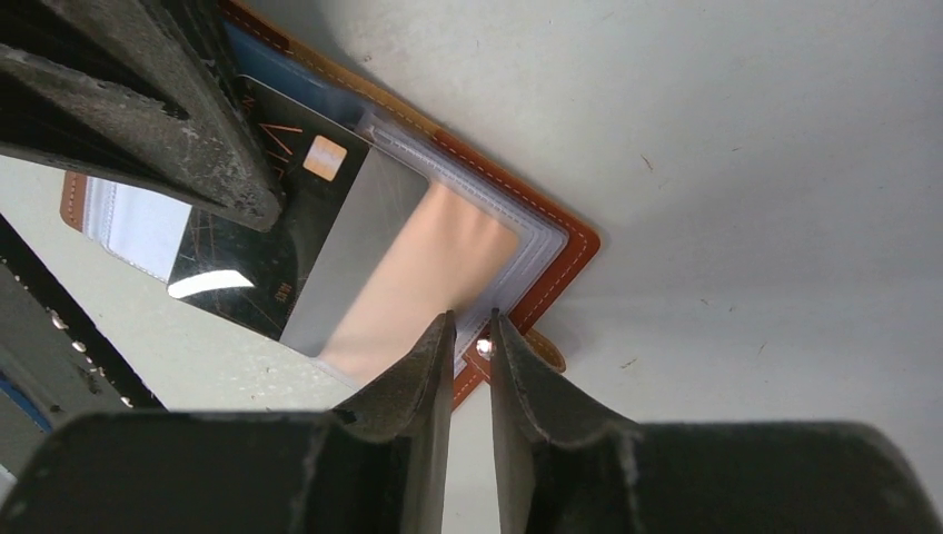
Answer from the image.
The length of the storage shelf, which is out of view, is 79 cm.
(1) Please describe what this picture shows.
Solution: A gripper is positioned over a clear-windowed holder with brown stitched edging that contains a dark card and lies on a pale surface.
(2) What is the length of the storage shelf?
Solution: 79 cm
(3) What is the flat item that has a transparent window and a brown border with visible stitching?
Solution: It is a card holder.
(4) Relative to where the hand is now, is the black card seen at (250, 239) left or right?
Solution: left
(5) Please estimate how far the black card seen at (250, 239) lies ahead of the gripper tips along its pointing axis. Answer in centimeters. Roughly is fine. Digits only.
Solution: 2
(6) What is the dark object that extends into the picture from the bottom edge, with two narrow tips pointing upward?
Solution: The gripper's jaws
